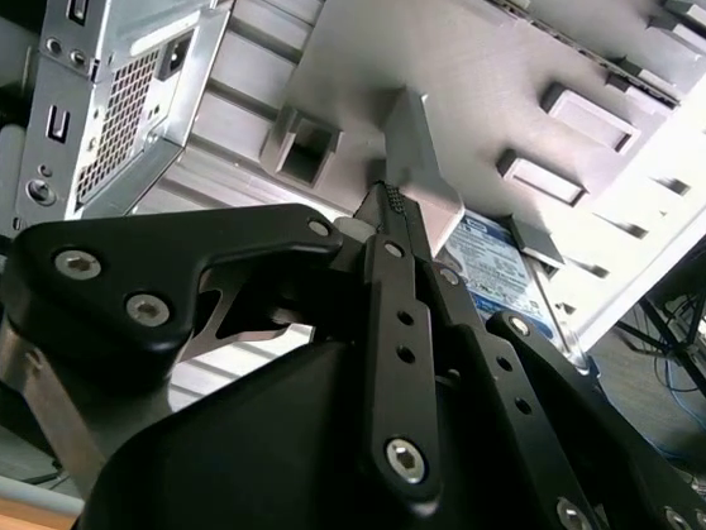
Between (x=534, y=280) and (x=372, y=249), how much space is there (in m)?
0.205

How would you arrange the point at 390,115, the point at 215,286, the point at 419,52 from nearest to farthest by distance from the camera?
1. the point at 215,286
2. the point at 419,52
3. the point at 390,115

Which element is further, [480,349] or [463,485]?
[480,349]

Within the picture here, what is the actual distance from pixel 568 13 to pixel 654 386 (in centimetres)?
154.7

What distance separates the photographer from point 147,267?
0.262 feet

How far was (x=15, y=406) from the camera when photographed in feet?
0.272

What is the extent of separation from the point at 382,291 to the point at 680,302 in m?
1.425

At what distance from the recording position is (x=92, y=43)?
5.24 inches

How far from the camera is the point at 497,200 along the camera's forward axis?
334mm

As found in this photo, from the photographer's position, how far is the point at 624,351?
1424 mm

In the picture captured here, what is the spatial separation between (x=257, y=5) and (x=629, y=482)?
0.937ft

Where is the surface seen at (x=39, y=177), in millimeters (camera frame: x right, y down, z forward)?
(-100, -28, 158)

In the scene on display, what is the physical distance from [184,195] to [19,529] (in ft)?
2.530

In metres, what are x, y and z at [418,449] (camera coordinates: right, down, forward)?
(0.009, 0.025, 0.067)

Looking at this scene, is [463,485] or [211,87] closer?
[463,485]

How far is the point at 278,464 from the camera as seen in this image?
65 mm

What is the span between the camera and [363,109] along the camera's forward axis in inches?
11.99

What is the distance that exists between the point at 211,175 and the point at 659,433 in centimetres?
179.6

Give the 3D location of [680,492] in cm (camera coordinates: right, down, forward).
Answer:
(5.4, 3.8, 8.4)

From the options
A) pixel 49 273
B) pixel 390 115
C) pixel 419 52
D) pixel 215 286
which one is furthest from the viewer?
pixel 390 115

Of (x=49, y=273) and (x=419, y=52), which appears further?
(x=419, y=52)

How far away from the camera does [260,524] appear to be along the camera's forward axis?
2.25 inches

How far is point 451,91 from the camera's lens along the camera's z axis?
296 mm
